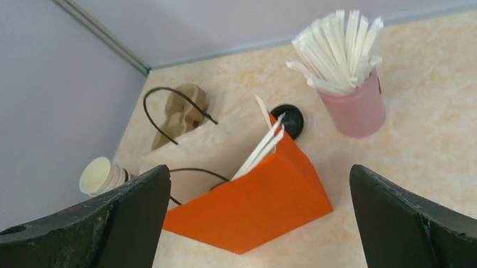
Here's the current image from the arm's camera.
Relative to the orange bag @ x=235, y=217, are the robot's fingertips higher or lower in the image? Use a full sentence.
In the image, the robot's fingertips appear higher than the orange bag @ x=235, y=217.
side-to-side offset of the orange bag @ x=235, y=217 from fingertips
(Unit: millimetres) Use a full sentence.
Measured left/right from the fingertips, the orange bag @ x=235, y=217 sits 45 mm left.
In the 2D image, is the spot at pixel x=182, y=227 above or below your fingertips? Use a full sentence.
The spot at pixel x=182, y=227 appears below the fingertips in the 2D image.
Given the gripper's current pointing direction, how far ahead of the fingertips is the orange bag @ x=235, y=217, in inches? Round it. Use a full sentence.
Measured along the approach axis, the fingertips are short of the orange bag @ x=235, y=217 by 4 in.
